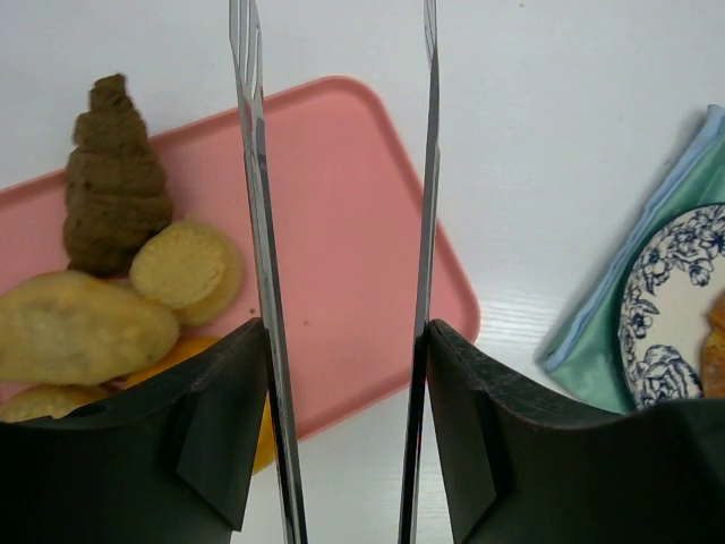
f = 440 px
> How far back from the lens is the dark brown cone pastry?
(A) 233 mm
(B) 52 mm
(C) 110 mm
(A) 233 mm
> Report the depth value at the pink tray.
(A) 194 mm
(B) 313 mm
(B) 313 mm
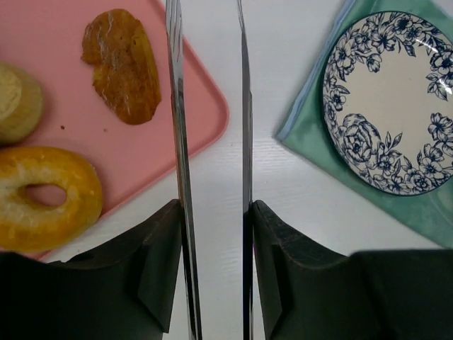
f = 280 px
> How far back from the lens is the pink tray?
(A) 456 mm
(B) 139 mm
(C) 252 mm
(C) 252 mm
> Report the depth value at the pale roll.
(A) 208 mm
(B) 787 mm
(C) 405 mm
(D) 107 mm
(A) 208 mm
